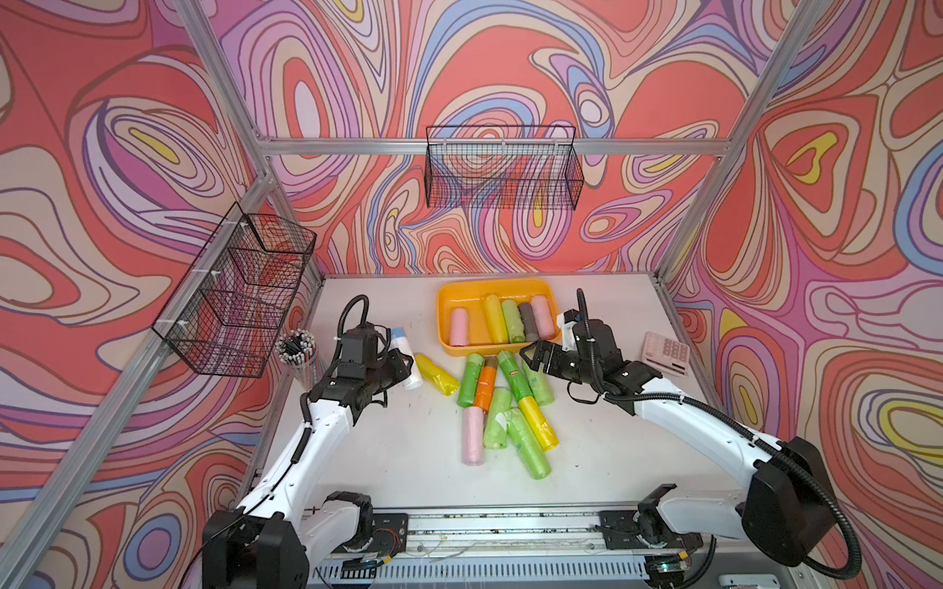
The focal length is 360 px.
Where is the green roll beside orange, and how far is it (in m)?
(471, 376), 0.948 m
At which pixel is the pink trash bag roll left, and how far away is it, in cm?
(473, 418), 86.8 cm
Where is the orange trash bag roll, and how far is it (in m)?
(483, 399), 0.919 m
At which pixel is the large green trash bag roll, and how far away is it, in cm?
(532, 456), 81.4 cm
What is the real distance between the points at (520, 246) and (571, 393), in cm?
59.8
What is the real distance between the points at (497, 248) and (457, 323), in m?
0.30
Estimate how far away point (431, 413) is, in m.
0.92
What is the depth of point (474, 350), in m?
0.97
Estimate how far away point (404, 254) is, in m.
1.20
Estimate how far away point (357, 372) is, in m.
0.62
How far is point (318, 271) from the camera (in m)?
1.22
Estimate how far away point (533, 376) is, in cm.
93.4
